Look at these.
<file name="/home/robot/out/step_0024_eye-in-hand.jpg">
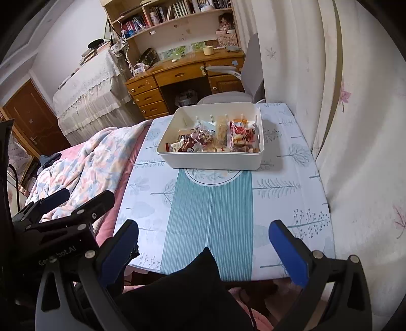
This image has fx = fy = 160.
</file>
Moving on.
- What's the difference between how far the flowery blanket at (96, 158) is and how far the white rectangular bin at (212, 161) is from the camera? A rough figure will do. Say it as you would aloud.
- eighteen inches
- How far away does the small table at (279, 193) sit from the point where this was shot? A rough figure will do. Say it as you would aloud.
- fifteen inches
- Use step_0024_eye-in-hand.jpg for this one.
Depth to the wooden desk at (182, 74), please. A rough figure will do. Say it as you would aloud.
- forty-seven inches
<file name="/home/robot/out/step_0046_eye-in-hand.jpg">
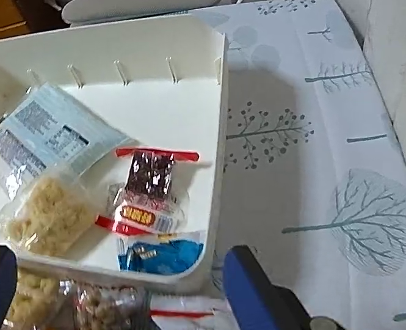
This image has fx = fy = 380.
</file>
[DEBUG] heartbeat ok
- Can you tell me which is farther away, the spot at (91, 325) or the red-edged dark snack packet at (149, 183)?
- the red-edged dark snack packet at (149, 183)
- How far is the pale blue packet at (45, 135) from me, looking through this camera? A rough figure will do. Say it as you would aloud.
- fourteen inches
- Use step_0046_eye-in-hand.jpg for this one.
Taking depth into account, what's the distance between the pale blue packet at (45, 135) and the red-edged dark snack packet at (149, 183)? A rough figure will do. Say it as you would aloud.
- five inches
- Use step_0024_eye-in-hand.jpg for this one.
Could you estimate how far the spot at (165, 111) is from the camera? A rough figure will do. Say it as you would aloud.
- sixty-one inches
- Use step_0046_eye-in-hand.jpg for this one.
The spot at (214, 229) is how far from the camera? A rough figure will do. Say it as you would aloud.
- ten inches
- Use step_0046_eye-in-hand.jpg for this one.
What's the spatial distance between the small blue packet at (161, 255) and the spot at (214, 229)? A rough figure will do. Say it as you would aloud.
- two inches
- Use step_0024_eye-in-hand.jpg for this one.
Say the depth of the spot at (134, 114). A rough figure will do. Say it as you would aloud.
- sixty-two inches
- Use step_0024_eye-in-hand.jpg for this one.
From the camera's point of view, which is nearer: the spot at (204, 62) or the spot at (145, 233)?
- the spot at (145, 233)
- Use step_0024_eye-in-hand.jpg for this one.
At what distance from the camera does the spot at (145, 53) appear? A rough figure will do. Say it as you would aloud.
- fifty inches
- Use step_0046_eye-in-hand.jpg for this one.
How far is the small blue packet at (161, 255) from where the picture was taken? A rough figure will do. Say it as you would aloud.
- eleven inches
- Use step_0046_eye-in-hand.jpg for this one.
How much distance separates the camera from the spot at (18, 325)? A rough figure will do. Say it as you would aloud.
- ten inches
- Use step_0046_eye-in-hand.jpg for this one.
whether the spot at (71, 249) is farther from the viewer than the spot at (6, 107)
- nope
